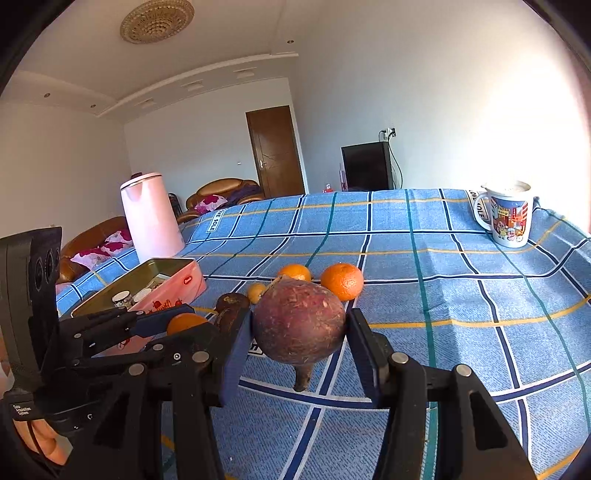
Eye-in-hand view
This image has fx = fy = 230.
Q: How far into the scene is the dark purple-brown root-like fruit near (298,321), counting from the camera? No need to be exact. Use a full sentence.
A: The camera sees the dark purple-brown root-like fruit near (298,321) at a depth of 0.1 metres.
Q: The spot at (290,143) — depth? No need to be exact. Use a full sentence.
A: The spot at (290,143) lies at roughly 4.2 metres from the camera.
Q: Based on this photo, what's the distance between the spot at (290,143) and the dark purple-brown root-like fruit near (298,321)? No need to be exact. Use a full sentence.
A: As the crow flies, the spot at (290,143) to the dark purple-brown root-like fruit near (298,321) is 4.7 metres.
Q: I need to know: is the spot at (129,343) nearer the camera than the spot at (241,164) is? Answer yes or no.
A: Yes
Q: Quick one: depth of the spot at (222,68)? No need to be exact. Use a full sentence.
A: In camera coordinates, the spot at (222,68) has a depth of 2.6 metres.
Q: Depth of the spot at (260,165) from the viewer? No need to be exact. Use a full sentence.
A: The spot at (260,165) lies at roughly 4.2 metres from the camera.
